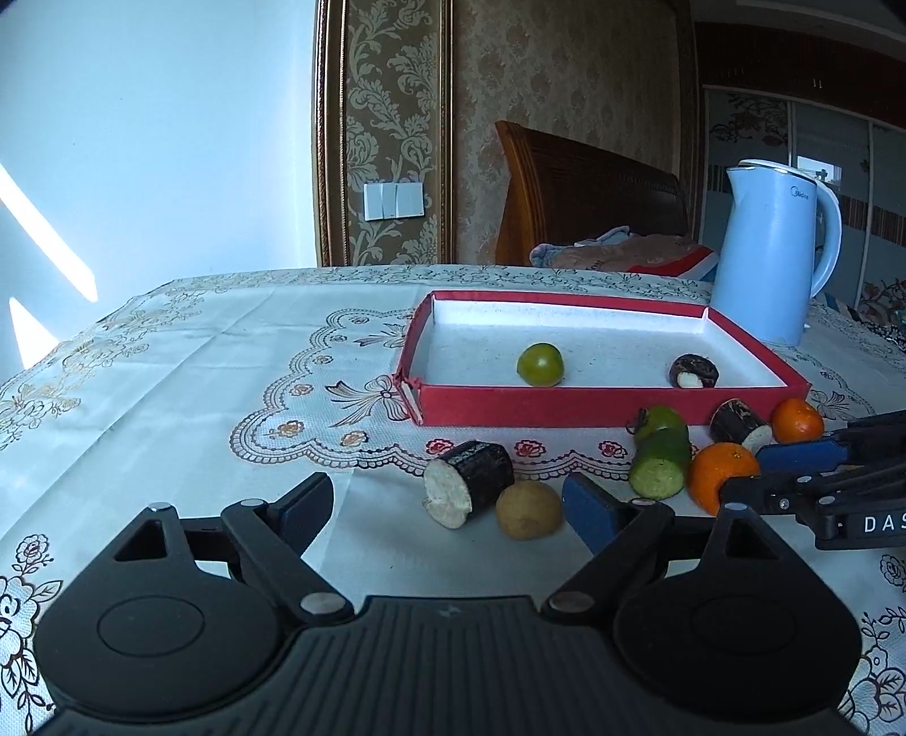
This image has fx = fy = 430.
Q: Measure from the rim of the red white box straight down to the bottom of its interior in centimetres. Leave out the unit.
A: 3.2
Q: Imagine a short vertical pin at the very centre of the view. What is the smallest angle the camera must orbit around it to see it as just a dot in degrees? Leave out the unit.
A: 64
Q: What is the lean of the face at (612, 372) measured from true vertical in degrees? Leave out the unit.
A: 88
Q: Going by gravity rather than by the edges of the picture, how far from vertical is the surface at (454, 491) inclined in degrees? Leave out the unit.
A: 13
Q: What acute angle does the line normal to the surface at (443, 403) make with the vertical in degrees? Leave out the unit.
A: 79
